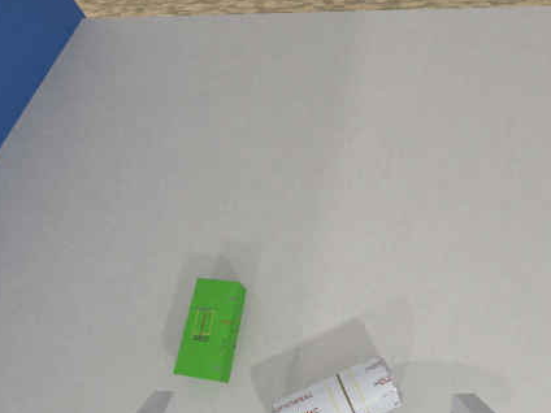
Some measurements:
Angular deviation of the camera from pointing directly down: 31 deg
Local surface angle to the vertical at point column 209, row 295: 90 deg
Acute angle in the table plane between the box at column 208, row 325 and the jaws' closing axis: 82 deg
